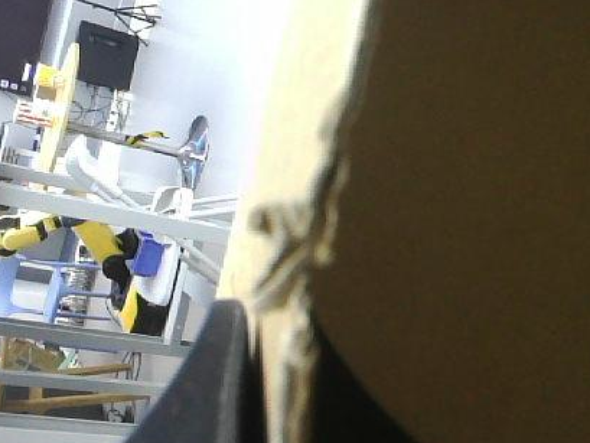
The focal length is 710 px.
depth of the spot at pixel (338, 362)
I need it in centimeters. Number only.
9.6

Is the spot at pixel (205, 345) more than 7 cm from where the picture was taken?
Yes

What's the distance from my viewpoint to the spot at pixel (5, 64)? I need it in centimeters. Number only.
540.1

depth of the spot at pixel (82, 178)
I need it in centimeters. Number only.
238.6

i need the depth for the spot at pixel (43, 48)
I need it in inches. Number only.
215.7

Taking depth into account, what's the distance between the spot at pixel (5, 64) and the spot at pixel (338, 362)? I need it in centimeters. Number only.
590.1

